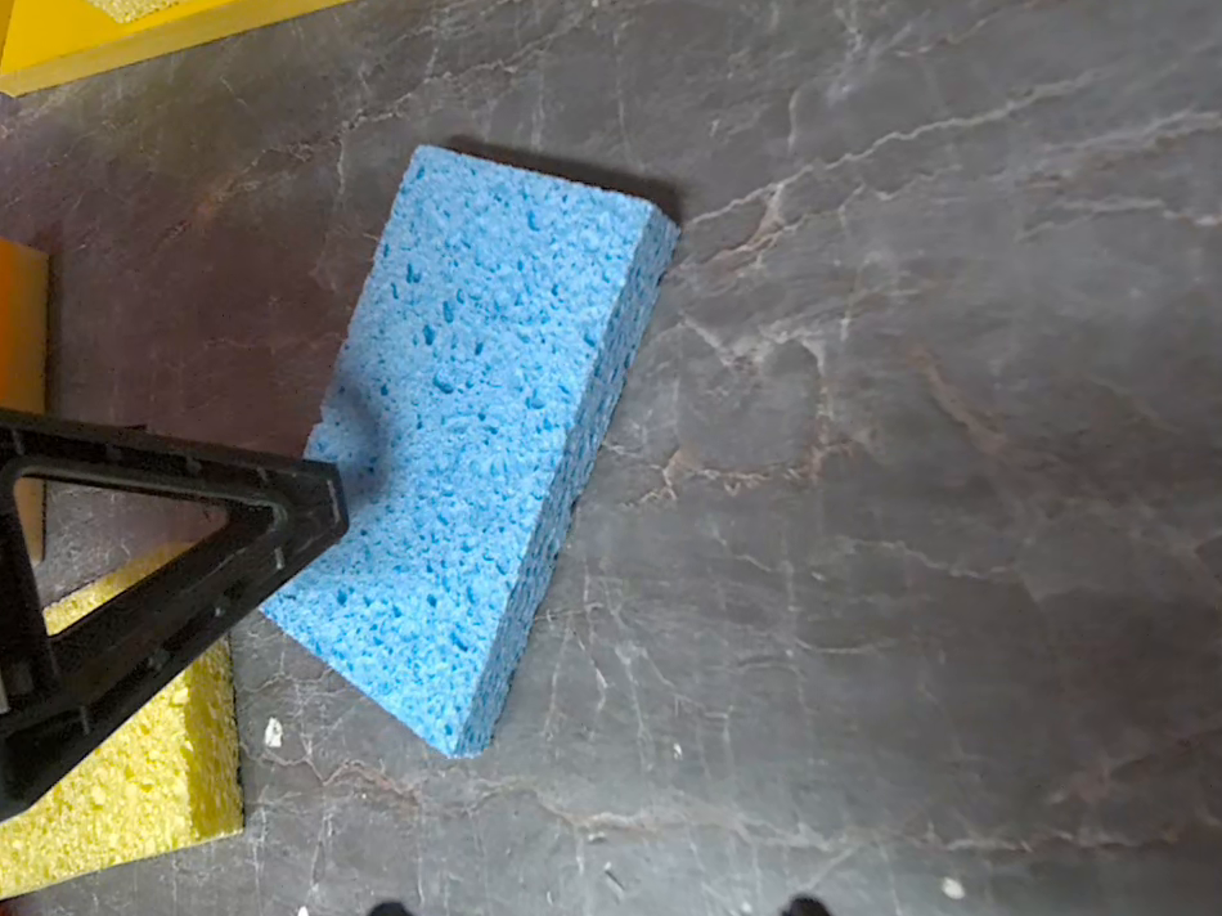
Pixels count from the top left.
Input: Could you estimate how far the yellow sponge at column 147, row 799 is from the camera?
Output: 9 inches.
Input: Could you estimate how far the blue sponge at column 507, row 301 is from the camera?
Output: 8 inches.
Input: Tell me the actual length of the blue sponge at column 507, row 301.
Output: 5 inches.
